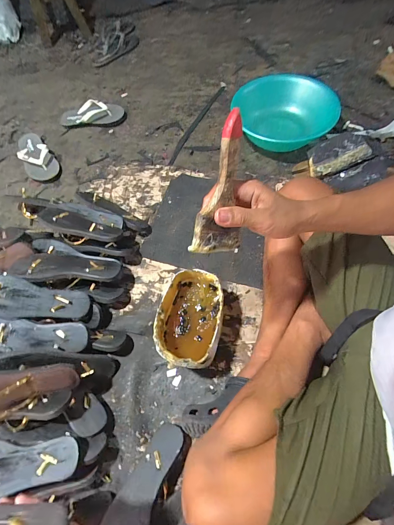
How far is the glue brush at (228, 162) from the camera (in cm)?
32.7
